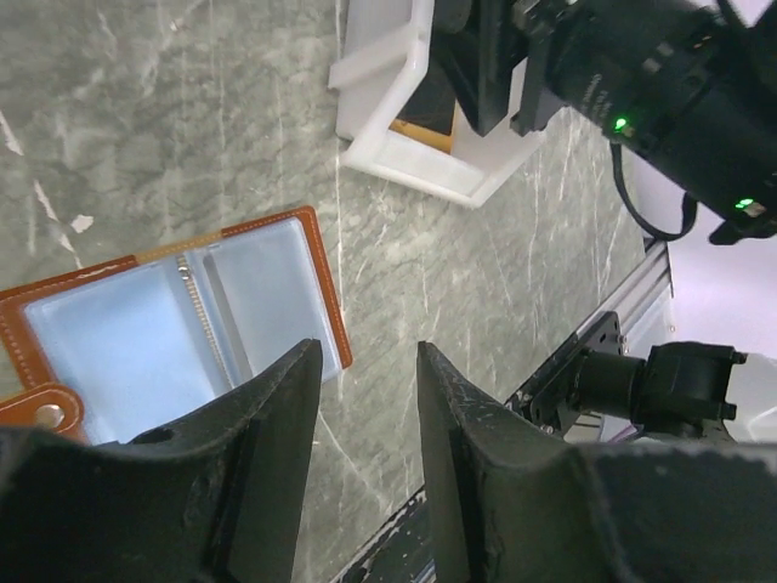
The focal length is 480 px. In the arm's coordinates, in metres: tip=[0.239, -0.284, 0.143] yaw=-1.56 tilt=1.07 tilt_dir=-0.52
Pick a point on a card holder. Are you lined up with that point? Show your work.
Card holder: pixel (149, 334)
Where the gripper would land if lowered straight down: (227, 329)
Error right in the image ≈ -0.036 m
Error up in the image ≈ -0.001 m
Image right, in the arm's axes = (cos(yaw), sin(yaw)) = (cos(-1.56), sin(-1.56)) = (0.011, -1.000)
Image up, in the arm's axes = (-sin(yaw), cos(yaw)) = (1.000, 0.011)
Move = error right · image right + error up · image up = -0.036 · (0.011, -1.000) + (-0.001) · (1.000, 0.011) = (-0.001, 0.036) m
New position = tip + move = (0.239, -0.284) + (-0.001, 0.036) = (0.238, -0.248) m
Distance to move = √((-0.001)² + 0.036²) = 0.036 m
Lined up (within 0.02 m)? 0.036 ≥ 0.02, so no
